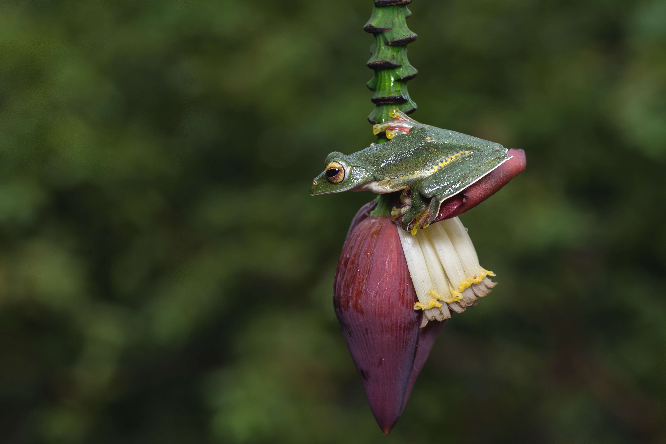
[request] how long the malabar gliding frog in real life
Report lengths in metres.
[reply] 0.086
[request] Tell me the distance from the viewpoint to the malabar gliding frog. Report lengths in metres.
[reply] 0.409
